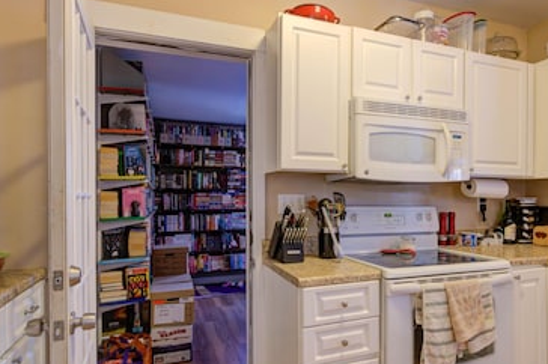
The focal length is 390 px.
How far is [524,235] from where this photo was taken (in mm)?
2425

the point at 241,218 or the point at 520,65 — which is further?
the point at 241,218

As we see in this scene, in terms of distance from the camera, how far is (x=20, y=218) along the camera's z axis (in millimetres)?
1823

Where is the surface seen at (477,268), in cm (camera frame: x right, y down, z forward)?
(96, 41, 170)

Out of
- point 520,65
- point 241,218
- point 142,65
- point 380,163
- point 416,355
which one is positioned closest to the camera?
point 416,355

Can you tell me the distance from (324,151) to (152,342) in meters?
1.91

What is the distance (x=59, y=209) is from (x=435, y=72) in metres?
1.90

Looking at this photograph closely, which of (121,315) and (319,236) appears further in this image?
(121,315)

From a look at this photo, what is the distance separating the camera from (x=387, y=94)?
2008mm

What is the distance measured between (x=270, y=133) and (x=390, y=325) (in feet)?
3.71

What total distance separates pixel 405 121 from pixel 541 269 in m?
1.07

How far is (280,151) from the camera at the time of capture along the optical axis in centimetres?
186

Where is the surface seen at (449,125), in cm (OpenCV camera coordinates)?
(98, -31, 206)

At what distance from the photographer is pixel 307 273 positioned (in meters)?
1.64

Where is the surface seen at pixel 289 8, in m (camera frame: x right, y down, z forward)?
(0.11, -0.96, 2.23)

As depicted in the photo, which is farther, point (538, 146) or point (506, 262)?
point (538, 146)

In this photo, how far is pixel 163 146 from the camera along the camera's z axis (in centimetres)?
561

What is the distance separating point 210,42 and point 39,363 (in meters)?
1.61

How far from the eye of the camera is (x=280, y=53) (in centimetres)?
186

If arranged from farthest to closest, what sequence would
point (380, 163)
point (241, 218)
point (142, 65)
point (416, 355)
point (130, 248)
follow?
point (241, 218)
point (142, 65)
point (130, 248)
point (380, 163)
point (416, 355)

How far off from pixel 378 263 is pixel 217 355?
174cm

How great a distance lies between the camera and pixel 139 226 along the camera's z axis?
282 centimetres

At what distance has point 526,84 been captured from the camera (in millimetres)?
2295
